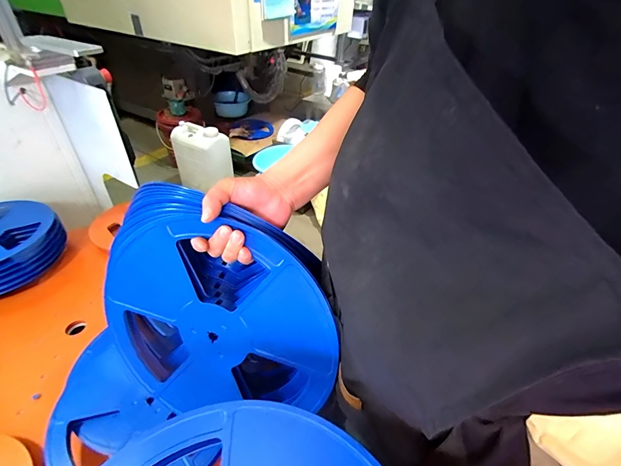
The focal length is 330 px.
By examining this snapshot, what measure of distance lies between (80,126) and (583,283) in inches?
58.05

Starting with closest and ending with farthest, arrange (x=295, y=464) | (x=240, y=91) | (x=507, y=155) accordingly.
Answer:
(x=507, y=155)
(x=295, y=464)
(x=240, y=91)

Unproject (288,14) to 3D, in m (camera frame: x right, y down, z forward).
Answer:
(-0.118, -1.161, 1.759)

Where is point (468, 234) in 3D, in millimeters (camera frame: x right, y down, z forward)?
(82, 1, 173)

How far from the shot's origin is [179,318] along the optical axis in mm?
439

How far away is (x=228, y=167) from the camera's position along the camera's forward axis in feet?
6.73

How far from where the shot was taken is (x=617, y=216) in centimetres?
13.8

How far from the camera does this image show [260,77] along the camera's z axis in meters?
2.20

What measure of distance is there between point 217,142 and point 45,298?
3.967ft

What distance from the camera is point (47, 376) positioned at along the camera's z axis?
2.325 ft

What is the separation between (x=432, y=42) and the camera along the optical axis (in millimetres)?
184

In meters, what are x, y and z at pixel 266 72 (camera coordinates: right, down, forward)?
(-0.289, -1.056, 2.189)

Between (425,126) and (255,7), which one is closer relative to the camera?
(425,126)

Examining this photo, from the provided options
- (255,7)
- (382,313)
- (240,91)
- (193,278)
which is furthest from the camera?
(240,91)

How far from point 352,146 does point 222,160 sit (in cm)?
183.1

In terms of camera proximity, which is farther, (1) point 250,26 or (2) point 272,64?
(2) point 272,64

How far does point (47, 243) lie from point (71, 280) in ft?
0.38

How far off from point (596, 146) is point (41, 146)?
1504 mm

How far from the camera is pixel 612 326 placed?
125mm

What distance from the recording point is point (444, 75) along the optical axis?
17.6cm

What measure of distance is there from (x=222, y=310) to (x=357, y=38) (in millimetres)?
2497

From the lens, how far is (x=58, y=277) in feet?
2.98

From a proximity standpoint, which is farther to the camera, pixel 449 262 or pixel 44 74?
pixel 44 74
